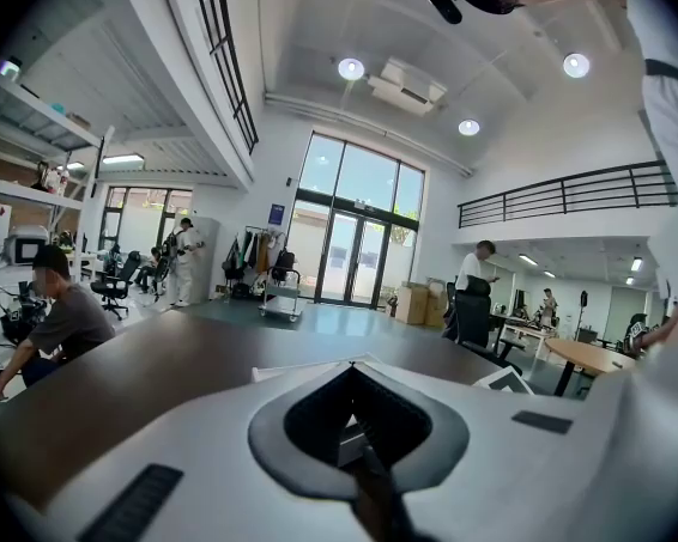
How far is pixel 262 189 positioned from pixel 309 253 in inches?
72.91

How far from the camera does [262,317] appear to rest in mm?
2892

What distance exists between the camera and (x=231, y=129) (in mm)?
2031

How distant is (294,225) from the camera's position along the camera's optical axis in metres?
4.31

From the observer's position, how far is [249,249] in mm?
3449

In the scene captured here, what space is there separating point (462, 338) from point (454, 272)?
15.290ft

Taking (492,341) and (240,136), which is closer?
(240,136)

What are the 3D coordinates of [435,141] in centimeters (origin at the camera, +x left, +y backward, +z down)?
(-285.0, -435.9, -395.6)

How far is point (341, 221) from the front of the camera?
4.59 meters

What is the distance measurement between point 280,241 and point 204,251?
5.358ft

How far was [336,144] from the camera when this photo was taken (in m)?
4.38

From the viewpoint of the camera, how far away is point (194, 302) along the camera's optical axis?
319.7 centimetres

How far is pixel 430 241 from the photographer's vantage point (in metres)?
4.87

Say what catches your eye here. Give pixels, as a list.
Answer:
- box (284, 373)

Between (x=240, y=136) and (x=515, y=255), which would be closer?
(x=240, y=136)

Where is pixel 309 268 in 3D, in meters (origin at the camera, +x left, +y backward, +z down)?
(0.732, -4.471, -0.060)

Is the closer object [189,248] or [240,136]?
[240,136]

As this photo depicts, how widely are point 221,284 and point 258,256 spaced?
1.23 meters
